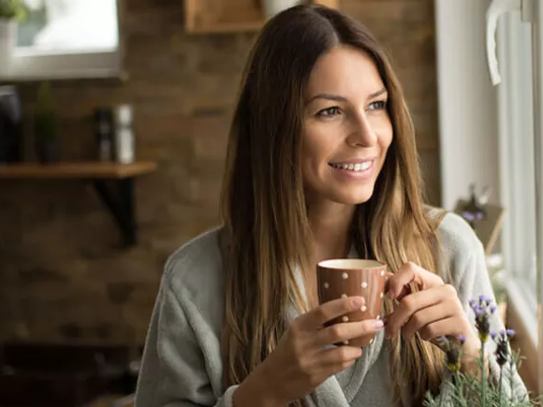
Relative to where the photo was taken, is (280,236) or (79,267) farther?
(79,267)

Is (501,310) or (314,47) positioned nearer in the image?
(314,47)

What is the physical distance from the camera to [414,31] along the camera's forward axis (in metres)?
2.83

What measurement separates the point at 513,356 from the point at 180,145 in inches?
86.4

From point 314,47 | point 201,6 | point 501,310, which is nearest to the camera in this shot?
point 314,47

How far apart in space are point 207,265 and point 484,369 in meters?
0.42

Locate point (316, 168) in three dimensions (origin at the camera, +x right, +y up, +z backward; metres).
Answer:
(0.05, 0.04, -1.17)

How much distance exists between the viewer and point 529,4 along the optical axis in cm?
136

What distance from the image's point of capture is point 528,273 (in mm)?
2034

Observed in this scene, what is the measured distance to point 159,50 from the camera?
313 centimetres

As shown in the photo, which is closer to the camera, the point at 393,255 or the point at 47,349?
the point at 393,255

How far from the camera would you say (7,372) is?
3.09m

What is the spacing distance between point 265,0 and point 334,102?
5.57ft

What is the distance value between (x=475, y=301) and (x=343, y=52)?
33cm

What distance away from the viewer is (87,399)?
9.96ft

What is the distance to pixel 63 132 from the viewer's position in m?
3.27

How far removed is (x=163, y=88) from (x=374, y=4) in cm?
74

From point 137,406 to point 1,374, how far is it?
1.88 metres

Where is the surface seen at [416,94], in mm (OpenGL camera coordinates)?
(421, 320, -2840)

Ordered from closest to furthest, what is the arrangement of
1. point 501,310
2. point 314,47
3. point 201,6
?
point 314,47 < point 501,310 < point 201,6

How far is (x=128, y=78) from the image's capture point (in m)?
3.18

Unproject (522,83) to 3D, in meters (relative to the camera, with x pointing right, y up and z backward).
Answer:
(0.51, 0.24, -1.95)

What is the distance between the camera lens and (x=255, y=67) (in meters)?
1.21
